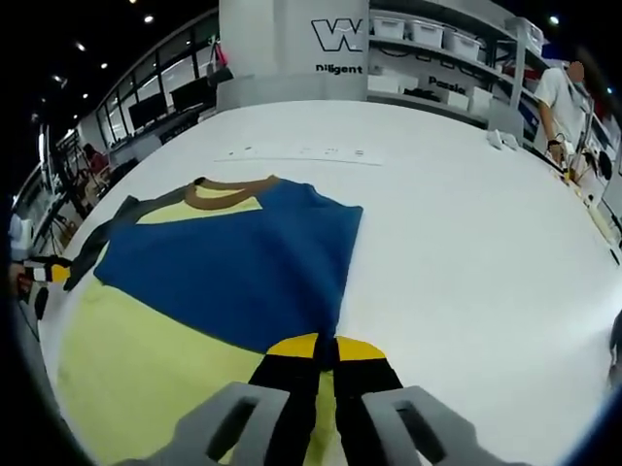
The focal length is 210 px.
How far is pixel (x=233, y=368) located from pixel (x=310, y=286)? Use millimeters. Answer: 77
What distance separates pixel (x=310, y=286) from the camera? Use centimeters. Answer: 13.3
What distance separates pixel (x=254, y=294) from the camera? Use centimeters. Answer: 13.5
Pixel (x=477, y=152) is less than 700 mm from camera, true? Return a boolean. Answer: True
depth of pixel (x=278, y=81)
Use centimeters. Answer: 74.5
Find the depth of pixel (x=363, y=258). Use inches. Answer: 6.4
